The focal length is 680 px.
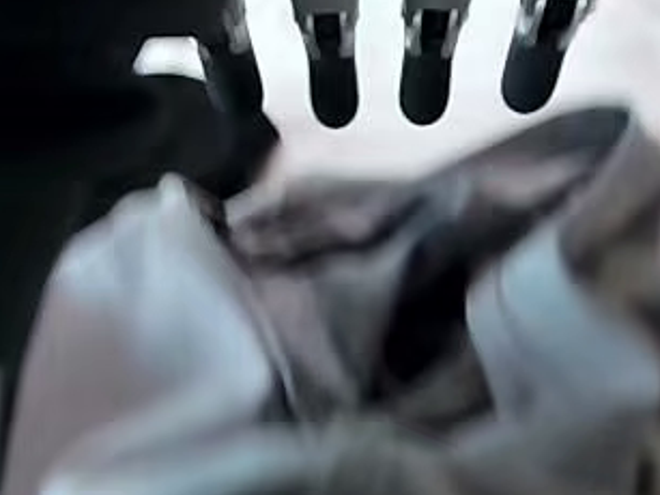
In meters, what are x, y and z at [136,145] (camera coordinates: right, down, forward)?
(-0.023, -0.012, 0.081)

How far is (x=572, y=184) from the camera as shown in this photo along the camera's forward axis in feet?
0.736

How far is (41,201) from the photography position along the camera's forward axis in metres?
0.078

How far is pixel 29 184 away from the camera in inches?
2.94

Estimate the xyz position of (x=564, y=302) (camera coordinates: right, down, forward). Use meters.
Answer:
(0.065, 0.015, 0.187)

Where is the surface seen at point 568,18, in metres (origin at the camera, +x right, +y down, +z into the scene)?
(0.055, -0.053, 0.151)

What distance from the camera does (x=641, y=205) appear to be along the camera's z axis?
0.709 ft

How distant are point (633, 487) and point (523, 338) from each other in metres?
0.045

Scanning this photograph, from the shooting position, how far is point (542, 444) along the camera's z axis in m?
0.161

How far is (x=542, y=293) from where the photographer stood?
189mm

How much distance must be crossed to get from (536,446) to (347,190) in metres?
0.154

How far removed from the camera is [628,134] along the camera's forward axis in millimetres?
230

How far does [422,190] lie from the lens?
26.9cm

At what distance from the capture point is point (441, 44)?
0.551 ft

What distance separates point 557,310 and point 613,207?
0.149 ft
